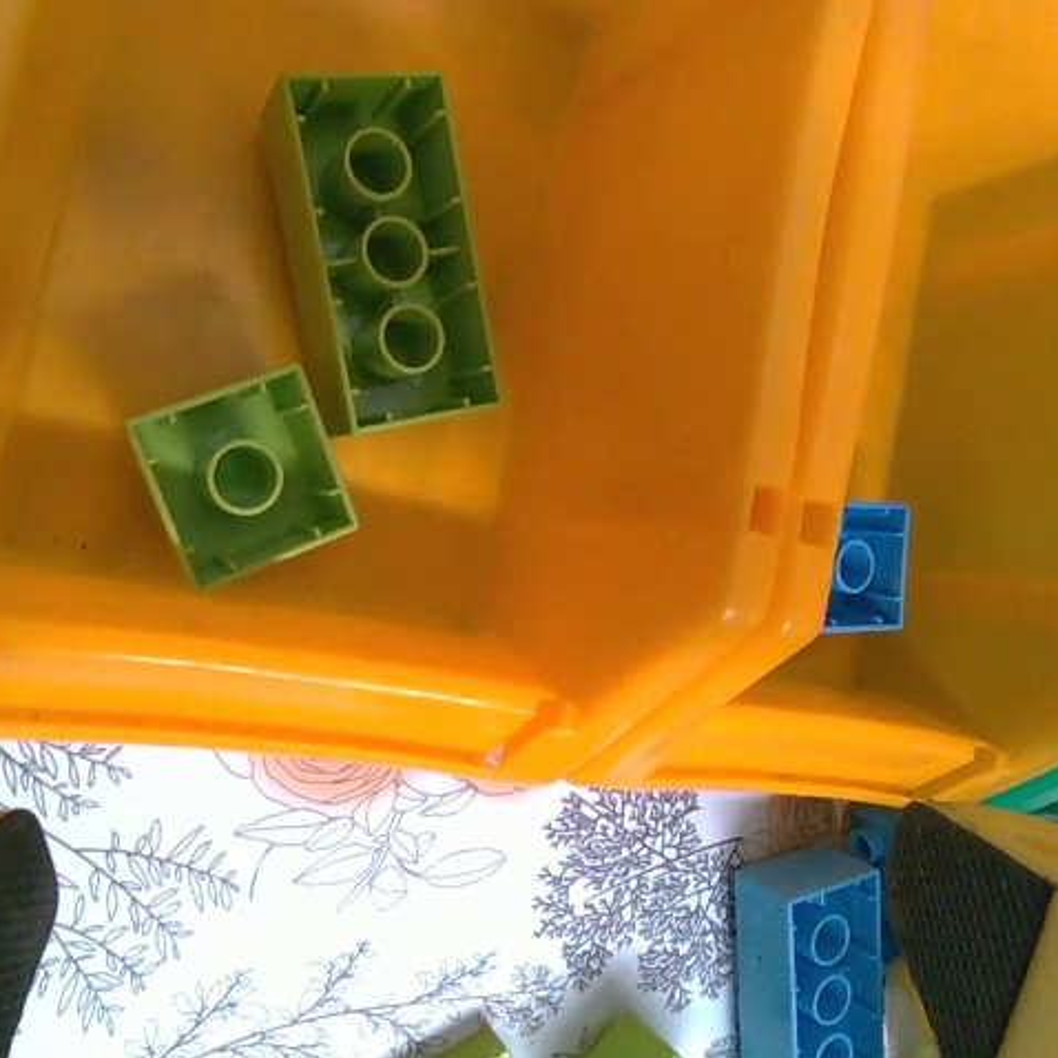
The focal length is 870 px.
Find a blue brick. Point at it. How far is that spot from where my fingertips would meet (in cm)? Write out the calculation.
Where the fingertips would meet: at (466, 848), depth ≈ 9.4 cm
Blue brick: at (808, 906), depth ≈ 21.9 cm
Ahead = object depth − fingertip depth = 21.9 − 9.4 = 12.5 cm
Right of the fingertips ≈ 9.0 cm
Down from the fingertips ≈ 6.1 cm
Distance = √(ahead² + right² + down²) = √(12.5² + 9.0² + 6.1²) = 16.6 cm
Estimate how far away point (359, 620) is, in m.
0.18
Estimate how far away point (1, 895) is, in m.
0.09
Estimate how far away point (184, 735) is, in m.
0.14
